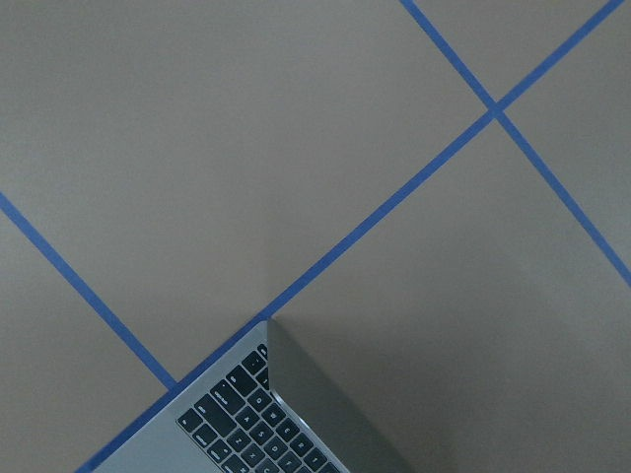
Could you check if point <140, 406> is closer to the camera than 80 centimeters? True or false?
True.
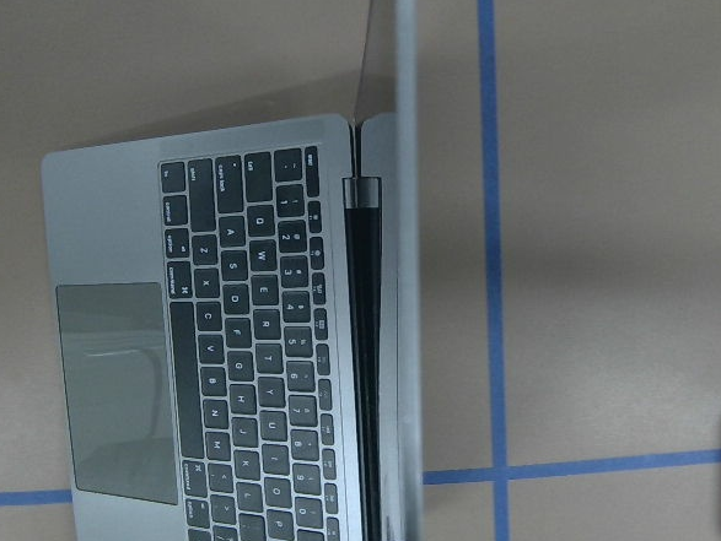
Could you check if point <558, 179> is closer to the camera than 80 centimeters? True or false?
True.
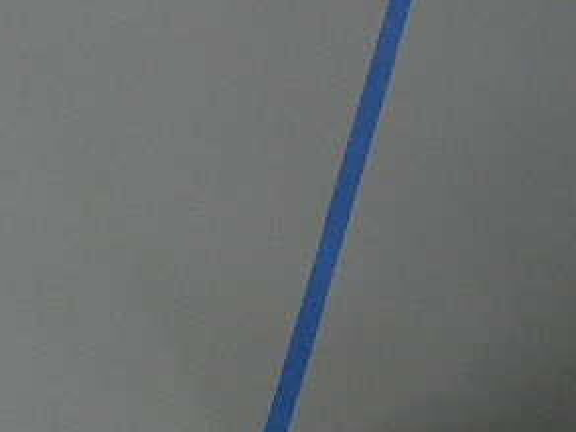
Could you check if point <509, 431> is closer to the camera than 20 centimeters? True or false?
False.
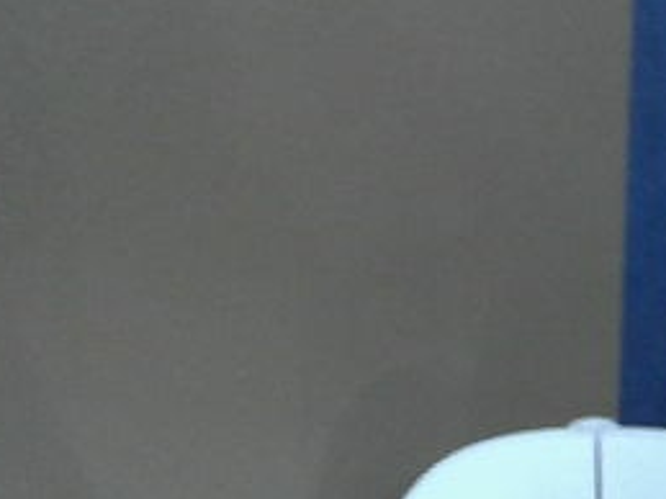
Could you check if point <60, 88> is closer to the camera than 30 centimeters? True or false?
True.
